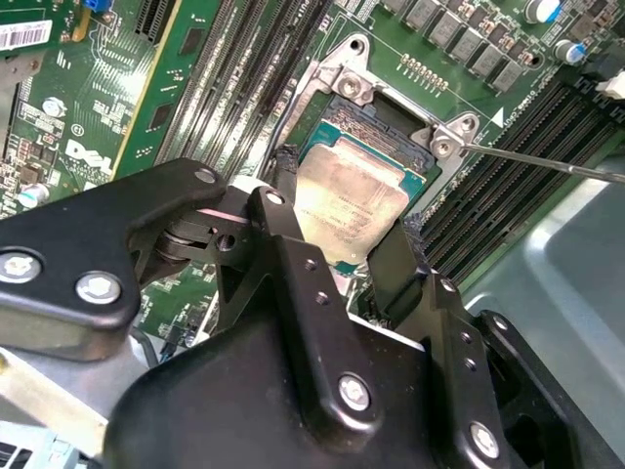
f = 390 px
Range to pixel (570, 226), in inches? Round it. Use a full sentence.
The distance between the lens and pixel (570, 226) is 7 in.

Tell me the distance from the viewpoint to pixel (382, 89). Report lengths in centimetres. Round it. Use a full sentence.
Looking through the camera, pixel (382, 89) is about 15 cm away.

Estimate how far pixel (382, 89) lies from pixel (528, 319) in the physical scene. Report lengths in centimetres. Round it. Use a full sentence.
The distance of pixel (528, 319) from pixel (382, 89) is about 12 cm.

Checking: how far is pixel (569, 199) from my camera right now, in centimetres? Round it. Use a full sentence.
Measured from the camera, pixel (569, 199) is 18 cm away.

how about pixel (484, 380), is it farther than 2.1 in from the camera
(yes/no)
Yes

